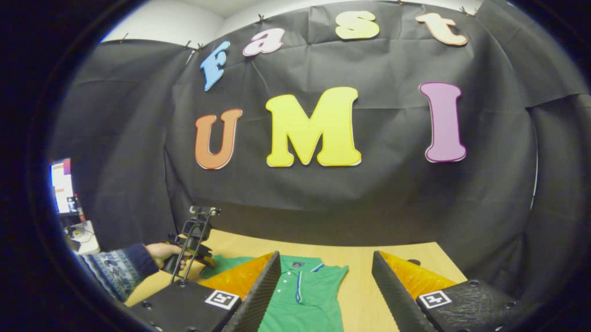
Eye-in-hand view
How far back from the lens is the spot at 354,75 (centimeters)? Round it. The distance between the lens and the spot at 354,75 is 58 centimeters.
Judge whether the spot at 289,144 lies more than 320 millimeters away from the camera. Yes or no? yes
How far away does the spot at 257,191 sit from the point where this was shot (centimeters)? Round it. The depth of the spot at 257,191 is 72 centimeters.
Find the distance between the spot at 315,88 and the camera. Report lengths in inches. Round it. Relative to the camera, the spot at 315,88 sits at a depth of 25 inches.
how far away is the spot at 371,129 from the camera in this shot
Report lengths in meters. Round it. The distance from the camera to the spot at 371,129 is 0.57 meters.
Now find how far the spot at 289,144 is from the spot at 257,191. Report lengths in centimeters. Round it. The distance from the spot at 257,191 to the spot at 289,144 is 24 centimeters.
